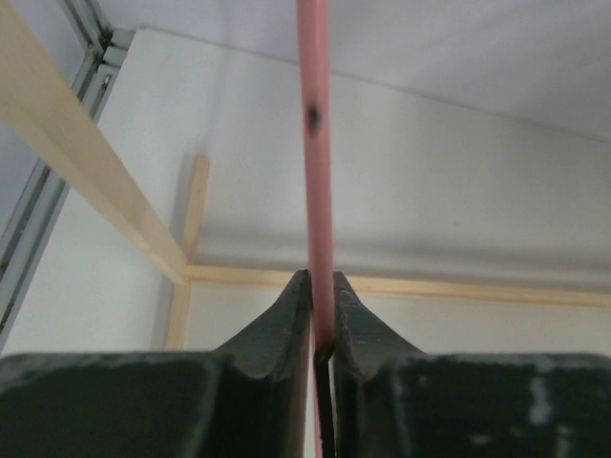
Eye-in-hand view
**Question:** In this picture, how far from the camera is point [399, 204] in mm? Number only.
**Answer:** 500

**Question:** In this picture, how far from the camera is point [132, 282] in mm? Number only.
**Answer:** 445

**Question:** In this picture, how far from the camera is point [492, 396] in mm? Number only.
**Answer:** 31

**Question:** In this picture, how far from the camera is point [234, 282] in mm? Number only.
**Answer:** 446

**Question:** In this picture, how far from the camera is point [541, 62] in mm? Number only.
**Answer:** 457

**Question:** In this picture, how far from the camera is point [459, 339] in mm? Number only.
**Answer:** 456

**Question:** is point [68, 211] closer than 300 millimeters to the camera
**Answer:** No

